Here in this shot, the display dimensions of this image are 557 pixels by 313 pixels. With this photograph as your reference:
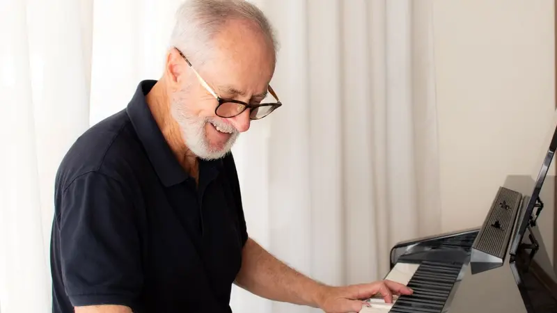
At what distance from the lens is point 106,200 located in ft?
3.67

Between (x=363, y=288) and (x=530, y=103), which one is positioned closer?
(x=363, y=288)

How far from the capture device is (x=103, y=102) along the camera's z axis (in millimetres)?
1572

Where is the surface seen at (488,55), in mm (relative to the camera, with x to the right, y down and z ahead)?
(864, -414, 2750)

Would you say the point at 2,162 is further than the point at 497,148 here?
No

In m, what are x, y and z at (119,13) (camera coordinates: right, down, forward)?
(-0.38, -0.34, 1.60)

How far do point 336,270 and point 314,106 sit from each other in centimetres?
60

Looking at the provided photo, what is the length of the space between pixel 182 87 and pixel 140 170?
17 cm

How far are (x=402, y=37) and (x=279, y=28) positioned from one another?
0.72 m

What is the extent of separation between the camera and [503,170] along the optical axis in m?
2.78

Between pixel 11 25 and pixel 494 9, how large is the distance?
2016 millimetres

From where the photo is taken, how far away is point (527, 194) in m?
1.98

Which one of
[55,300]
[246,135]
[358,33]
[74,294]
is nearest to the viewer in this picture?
[74,294]

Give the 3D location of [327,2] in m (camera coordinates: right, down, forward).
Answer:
(0.17, -0.53, 2.31)

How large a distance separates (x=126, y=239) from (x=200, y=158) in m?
0.32

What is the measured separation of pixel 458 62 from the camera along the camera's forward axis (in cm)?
278

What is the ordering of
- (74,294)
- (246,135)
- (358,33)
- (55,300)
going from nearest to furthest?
(74,294), (55,300), (246,135), (358,33)

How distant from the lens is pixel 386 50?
267cm

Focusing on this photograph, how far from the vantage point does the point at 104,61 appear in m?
1.58

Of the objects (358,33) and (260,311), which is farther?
(358,33)

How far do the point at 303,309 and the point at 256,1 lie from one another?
105 cm

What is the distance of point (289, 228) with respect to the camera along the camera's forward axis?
86.4 inches

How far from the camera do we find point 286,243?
7.22 ft
